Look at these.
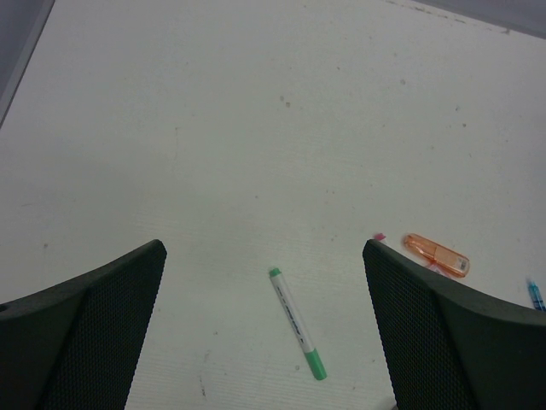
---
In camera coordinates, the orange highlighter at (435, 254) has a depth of 39.8 cm.
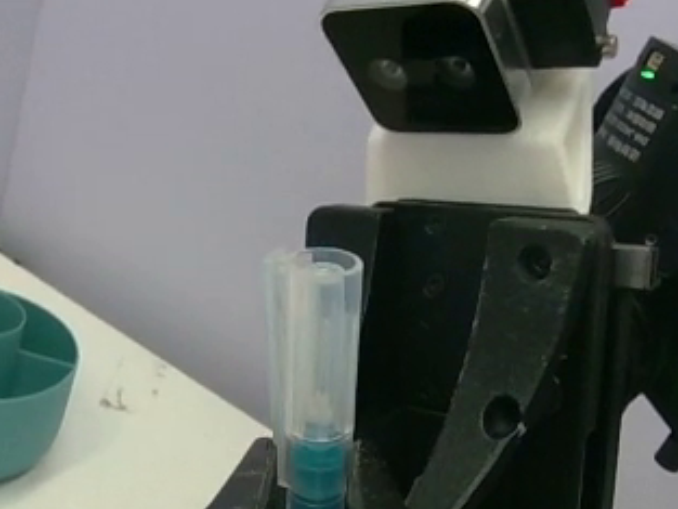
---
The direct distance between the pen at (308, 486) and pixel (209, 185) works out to 73.9 cm.
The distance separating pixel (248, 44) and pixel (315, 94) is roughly 8.2 cm.
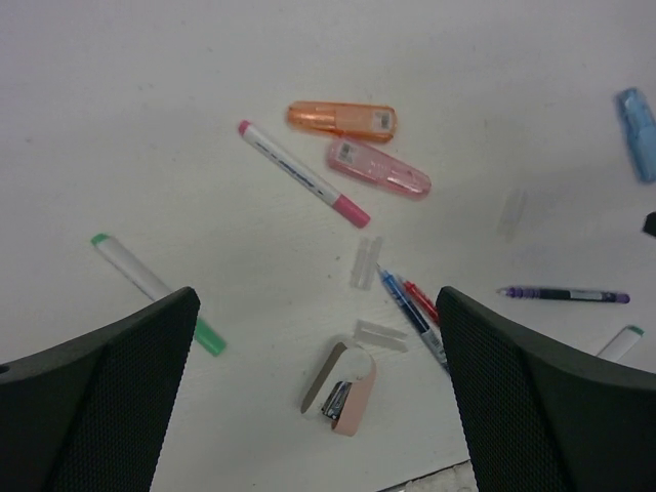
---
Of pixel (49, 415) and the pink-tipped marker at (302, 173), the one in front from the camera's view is pixel (49, 415).
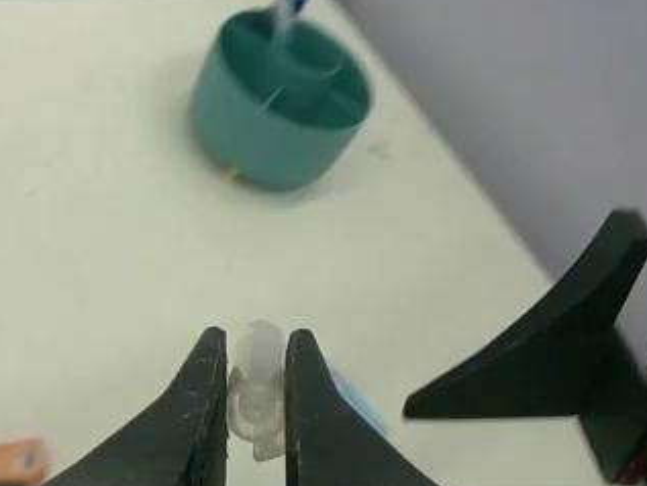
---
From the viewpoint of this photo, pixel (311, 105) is 69.2 cm away.
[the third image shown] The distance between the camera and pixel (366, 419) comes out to 31.4 cm.
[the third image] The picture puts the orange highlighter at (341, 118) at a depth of 30.6 cm.
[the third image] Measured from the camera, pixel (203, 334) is 29.2 cm away.
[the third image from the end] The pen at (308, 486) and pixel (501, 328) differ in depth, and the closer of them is the pen at (308, 486).
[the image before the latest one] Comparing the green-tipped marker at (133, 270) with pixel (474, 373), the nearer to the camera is pixel (474, 373).
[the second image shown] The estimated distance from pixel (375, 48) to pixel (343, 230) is 4.1 cm.
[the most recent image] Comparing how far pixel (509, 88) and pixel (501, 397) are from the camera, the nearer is pixel (501, 397).
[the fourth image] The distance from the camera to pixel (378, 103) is 88.3 cm.
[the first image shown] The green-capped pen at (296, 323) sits 35.1 cm from the camera.
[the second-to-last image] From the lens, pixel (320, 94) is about 31.7 cm away.
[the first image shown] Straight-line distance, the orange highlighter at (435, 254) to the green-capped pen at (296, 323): 18.8 cm.
